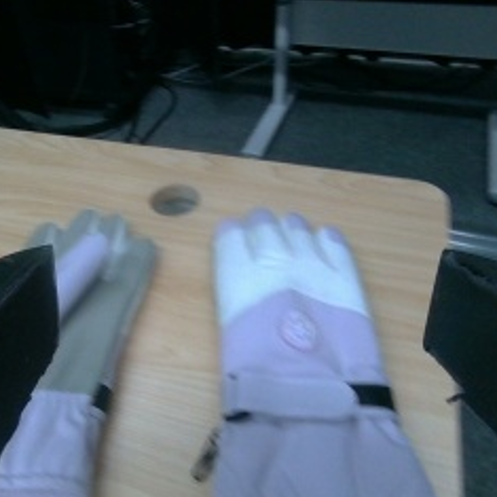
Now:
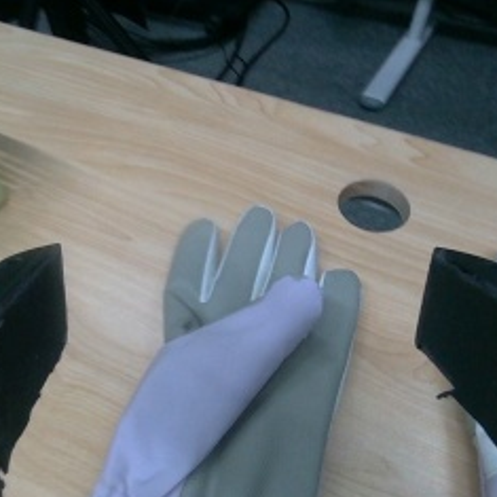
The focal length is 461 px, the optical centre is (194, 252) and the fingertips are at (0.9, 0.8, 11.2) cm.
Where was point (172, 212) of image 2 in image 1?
[28, 225]
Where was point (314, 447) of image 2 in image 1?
[106, 337]
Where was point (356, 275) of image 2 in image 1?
[152, 242]
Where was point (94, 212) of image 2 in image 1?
out of view
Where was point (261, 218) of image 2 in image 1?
[86, 215]
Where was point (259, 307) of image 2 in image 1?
[65, 256]
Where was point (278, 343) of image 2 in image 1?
[76, 276]
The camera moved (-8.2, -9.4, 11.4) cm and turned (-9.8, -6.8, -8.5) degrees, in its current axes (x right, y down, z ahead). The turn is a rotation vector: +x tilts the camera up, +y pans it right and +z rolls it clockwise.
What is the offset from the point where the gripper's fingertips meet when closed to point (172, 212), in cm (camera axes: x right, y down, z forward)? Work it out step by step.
Same point in image 1: (28, 225)
Lens distortion: small
Corrected for the turn = (28, 225) rotated by (9.8, 6.8, 8.5) degrees = (95, 126)
Parallax in y = 126 - 212 = -86 px
Pixels from centre = 126 - 252 = -126 px
Depth = (focal length * move down - pixels from centre * move ahead) / parallax = (461 * (-9.4) - (-126) * 11.4) / (-86) = (-4333.4 - (-1436.4)) / (-86) = -2897 / (-86) = 33.7 cm
Right of the camera = (x - centre x) * depth / focal length = (172 - 194) * 33.7 / 461 = -1.6 cm
Down from the camera = (y - centre y) * depth / focal length = (212 - 252) * 33.7 / 461 = -2.9 cm
Offset = (right, down, depth) - fingertips = (-1.6, -2.9, 33.7) - (0.9, 0.8, 11.2) = (-2.5, -3.7, 22.5) cm
Is that point where the fingertips would close? no
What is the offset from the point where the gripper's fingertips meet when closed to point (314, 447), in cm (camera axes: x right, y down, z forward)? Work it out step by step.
Same point in image 1: (106, 337)
Lens distortion: small
Corrected for the turn = (106, 337) rotated by (9.8, 6.8, 8.5) degrees = (157, 247)
Parallax in y = 247 - 447 = -200 px
Pixels from centre = 247 - 252 = -5 px
Depth = (focal length * move down - pixels from centre * move ahead) / parallax = (461 * (-9.4) - (-5) * 11.4) / (-200) = (-4333.4 - (-57)) / (-200) = -4276.4 / (-200) = 21.4 cm
Right of the camera = (x - centre x) * depth / focal length = (314 - 194) * 21.4 / 461 = 5.6 cm
Down from the camera = (y - centre y) * depth / focal length = (447 - 252) * 21.4 / 461 = 9.1 cm
Offset = (right, down, depth) - fingertips = (5.6, 9.1, 21.4) - (0.9, 0.8, 11.2) = (4.7, 8.3, 10.2) cm
Is that point where the fingertips would close? no
